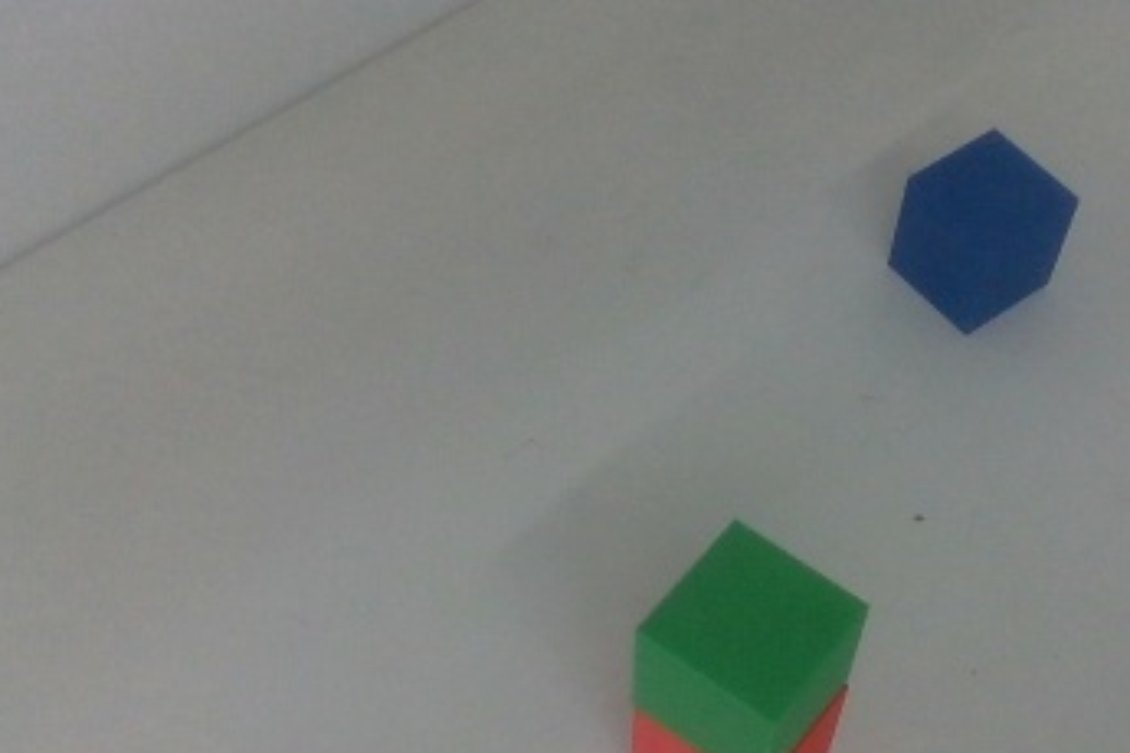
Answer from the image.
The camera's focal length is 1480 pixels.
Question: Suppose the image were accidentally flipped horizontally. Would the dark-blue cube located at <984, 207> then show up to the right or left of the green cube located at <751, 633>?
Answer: left

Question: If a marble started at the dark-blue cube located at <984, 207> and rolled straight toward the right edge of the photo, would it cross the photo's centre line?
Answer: no

